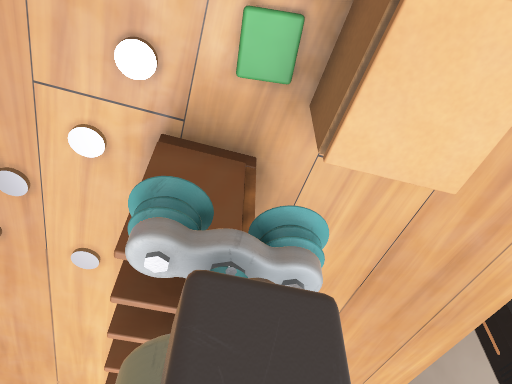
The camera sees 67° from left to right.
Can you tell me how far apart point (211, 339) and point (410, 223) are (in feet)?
1.448

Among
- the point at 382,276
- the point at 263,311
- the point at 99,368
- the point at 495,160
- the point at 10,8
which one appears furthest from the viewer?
the point at 99,368

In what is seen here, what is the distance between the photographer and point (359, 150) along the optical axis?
28.4 cm

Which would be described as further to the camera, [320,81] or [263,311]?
[320,81]

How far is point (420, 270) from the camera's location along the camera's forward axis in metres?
0.517

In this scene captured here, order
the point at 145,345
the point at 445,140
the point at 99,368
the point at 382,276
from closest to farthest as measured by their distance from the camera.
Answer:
1. the point at 145,345
2. the point at 445,140
3. the point at 382,276
4. the point at 99,368

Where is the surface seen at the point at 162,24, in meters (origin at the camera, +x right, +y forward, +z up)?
(-0.077, 0.321, 0.139)

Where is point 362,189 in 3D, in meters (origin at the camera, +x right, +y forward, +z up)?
(0.118, 0.430, 0.003)

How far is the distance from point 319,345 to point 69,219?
46.3 cm

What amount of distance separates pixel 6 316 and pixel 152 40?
524 mm

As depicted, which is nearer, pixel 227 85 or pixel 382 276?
pixel 227 85

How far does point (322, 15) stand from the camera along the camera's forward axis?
314 millimetres

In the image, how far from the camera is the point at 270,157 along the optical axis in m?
0.404

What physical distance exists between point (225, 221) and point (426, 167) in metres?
0.161

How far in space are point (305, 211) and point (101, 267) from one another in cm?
45.1

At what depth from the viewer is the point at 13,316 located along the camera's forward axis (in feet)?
1.991

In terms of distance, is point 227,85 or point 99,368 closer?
point 227,85

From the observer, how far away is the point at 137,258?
0.131 metres

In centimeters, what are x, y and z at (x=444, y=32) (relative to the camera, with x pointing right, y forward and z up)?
(11.2, 23.0, 9.5)

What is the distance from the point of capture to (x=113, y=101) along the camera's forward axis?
0.366 meters

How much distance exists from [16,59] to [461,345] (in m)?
1.784

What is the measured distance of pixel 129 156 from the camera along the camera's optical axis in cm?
40.7

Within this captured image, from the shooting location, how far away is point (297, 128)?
1.252 ft
